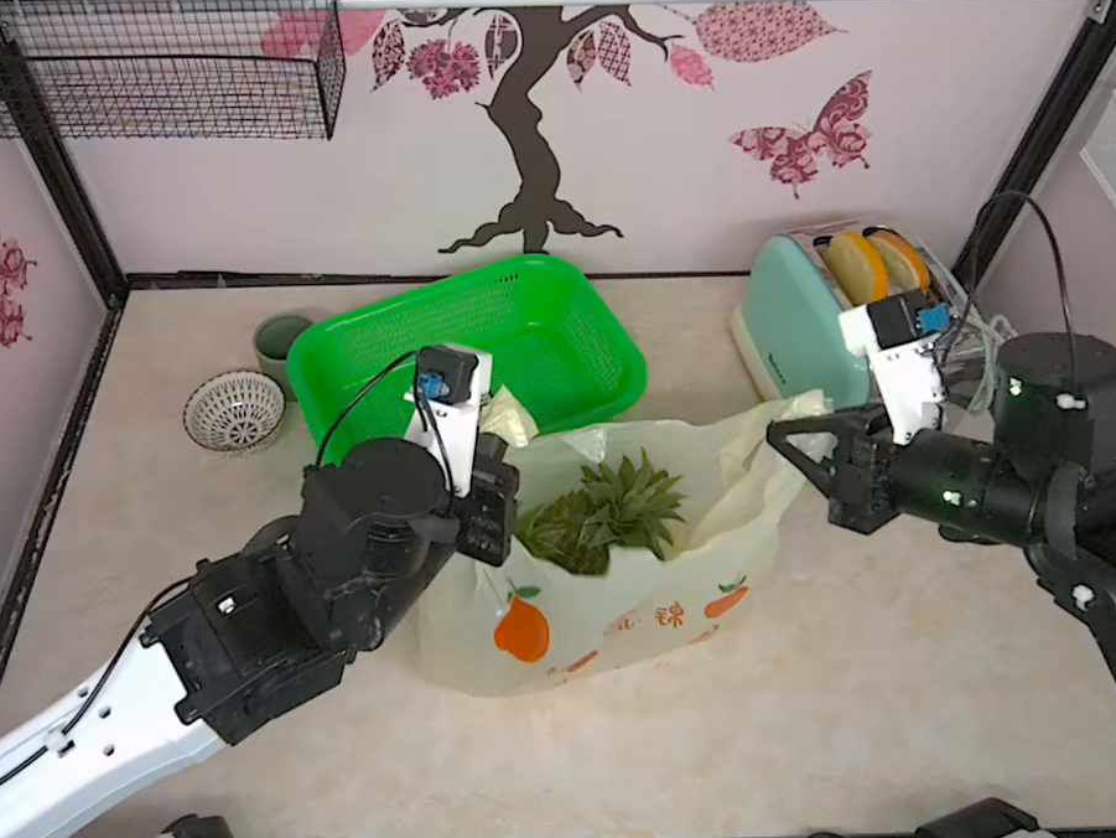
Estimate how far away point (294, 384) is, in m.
1.018
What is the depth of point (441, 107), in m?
1.078
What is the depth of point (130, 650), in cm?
45.8
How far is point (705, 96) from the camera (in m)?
1.076
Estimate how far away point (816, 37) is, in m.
1.016
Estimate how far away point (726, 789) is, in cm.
82.4
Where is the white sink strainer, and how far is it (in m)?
(229, 409), 1.068 m
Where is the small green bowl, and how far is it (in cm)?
(275, 339), 108.0 cm
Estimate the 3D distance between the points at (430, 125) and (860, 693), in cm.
78.7
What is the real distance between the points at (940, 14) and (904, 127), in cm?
15.4
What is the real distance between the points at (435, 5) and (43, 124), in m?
0.478
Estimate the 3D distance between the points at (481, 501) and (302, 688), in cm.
15.6
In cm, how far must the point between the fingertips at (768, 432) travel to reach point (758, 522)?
7.3
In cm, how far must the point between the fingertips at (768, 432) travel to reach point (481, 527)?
22.6
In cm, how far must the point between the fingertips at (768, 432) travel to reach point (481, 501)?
22.6
